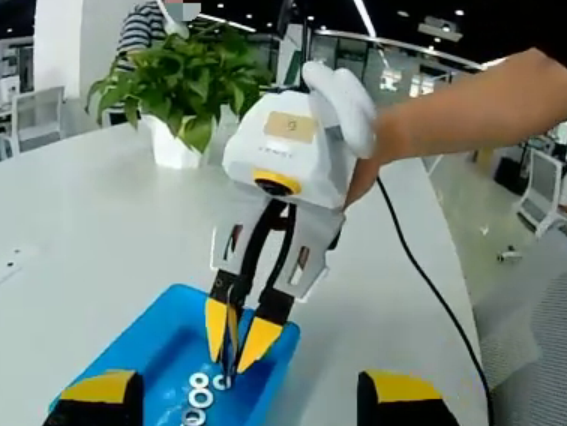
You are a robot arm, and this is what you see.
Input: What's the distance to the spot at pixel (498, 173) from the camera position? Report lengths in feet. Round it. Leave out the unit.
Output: 14
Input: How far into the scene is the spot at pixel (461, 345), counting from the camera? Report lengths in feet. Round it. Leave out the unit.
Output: 1
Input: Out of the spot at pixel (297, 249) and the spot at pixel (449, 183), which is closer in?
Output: spot at pixel (297, 249)
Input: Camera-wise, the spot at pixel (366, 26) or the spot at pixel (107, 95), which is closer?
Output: spot at pixel (107, 95)
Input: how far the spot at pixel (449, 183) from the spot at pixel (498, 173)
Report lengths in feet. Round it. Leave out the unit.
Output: 5
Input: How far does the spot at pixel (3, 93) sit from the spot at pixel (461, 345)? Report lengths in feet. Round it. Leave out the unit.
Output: 12
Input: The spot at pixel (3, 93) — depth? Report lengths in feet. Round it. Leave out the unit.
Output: 7
